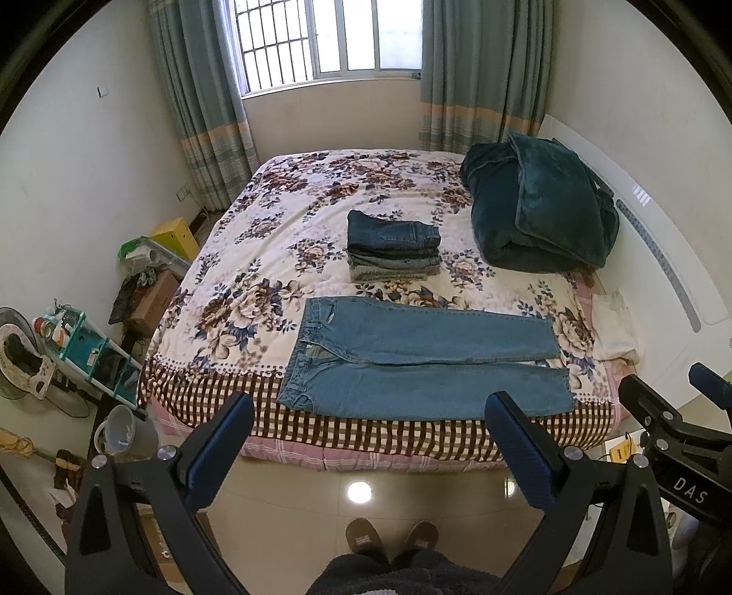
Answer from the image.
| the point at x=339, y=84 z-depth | 1.44 metres |
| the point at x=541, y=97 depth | 1.22 metres |
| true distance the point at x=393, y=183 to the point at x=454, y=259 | 0.60 metres |
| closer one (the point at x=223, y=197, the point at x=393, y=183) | the point at x=393, y=183 |
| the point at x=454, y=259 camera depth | 1.03 metres |
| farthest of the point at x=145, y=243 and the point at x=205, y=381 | the point at x=145, y=243 |
